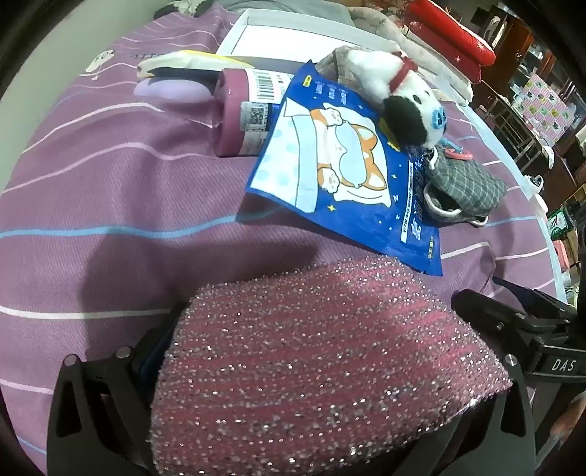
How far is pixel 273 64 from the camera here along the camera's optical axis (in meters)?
0.187

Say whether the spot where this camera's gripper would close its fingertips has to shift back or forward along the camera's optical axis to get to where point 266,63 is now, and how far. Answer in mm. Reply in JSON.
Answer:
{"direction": "forward", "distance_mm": 55}

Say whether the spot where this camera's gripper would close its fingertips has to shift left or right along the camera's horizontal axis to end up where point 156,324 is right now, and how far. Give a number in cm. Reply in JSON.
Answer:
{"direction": "left", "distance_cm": 5.7}

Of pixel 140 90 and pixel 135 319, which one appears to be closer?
pixel 135 319

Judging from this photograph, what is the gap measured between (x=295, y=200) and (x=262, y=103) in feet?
0.186

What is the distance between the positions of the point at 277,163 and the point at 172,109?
93mm

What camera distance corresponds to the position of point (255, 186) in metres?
0.077

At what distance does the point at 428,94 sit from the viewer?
0.099 metres

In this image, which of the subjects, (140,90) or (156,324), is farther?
(140,90)

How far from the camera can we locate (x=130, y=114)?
0.309ft

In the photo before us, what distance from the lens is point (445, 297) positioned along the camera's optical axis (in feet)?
0.357

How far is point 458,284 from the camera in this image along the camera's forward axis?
112 millimetres

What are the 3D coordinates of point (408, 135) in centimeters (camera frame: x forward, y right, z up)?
(10.4, 6.7, 6.0)

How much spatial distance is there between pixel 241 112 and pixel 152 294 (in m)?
0.092

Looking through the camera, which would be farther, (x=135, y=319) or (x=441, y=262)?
(x=441, y=262)

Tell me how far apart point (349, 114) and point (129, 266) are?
131mm

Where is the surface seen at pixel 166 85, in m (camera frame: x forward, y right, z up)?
(0.107, -0.083, 0.105)

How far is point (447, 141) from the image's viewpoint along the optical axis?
12.6cm

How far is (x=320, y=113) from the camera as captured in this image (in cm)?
9.7

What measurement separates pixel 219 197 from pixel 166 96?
0.285 ft

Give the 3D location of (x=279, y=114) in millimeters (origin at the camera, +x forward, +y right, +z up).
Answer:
(90, -5, 57)

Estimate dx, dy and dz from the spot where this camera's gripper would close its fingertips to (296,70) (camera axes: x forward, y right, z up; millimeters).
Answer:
(64, 7, 222)

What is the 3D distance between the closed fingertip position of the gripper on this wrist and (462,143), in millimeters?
286

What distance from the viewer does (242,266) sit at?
94 mm

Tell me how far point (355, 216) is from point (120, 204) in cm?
10.8
